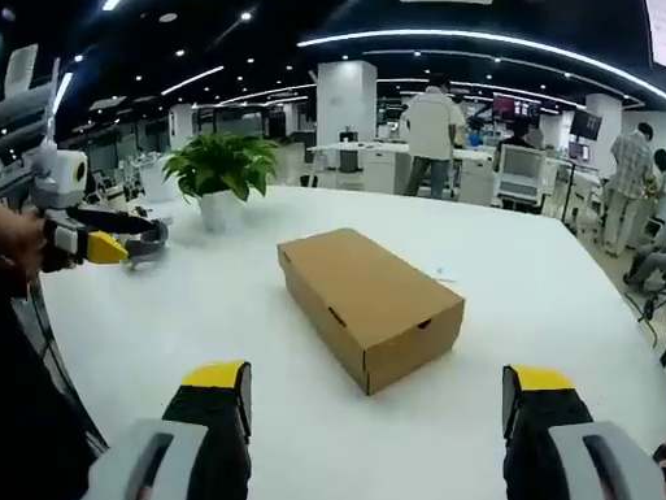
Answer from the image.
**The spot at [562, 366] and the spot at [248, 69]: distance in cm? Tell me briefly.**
approx 639.1 centimeters

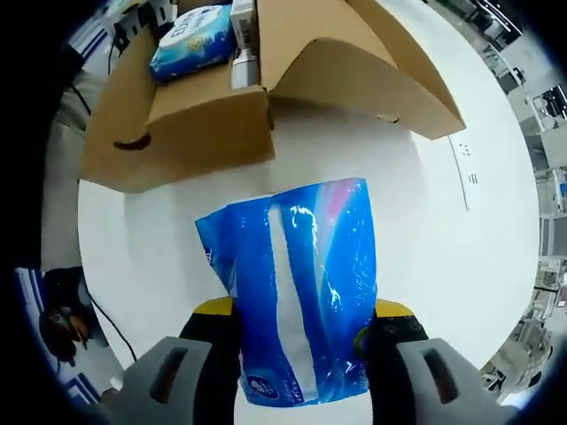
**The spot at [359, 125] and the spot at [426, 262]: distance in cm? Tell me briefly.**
approx 15.7 centimeters

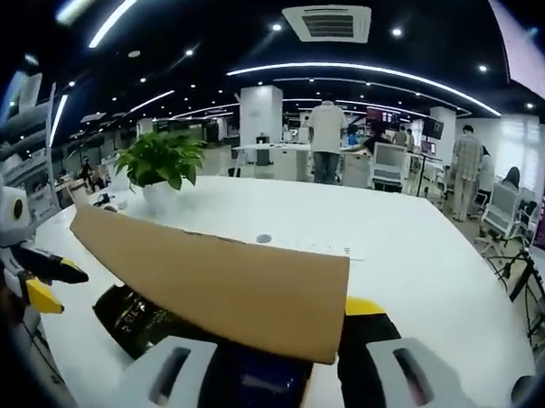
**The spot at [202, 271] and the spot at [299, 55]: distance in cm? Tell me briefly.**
approx 437.7 centimeters

